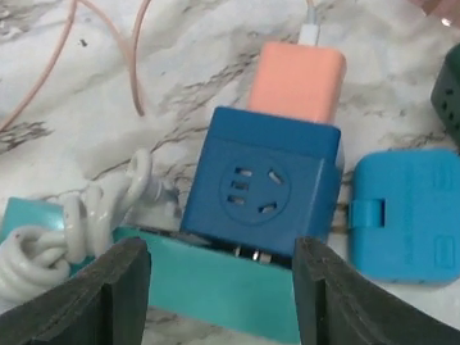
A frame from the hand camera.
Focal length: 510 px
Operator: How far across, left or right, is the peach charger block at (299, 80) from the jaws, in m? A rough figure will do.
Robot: About 0.03 meters to the right, I think.
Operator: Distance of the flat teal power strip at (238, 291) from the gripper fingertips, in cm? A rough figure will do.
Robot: Close to 7 centimeters.
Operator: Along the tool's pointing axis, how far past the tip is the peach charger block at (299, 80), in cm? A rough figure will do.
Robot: 11 centimeters along the approach axis.
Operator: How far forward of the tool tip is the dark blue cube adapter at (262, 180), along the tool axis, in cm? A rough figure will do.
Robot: Still 6 centimeters.
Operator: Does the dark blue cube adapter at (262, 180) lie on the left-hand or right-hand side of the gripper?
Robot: Right!
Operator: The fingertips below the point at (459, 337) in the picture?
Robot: No.
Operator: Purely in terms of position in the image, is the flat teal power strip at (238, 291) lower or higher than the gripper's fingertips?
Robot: The flat teal power strip at (238, 291) is lower in the image.
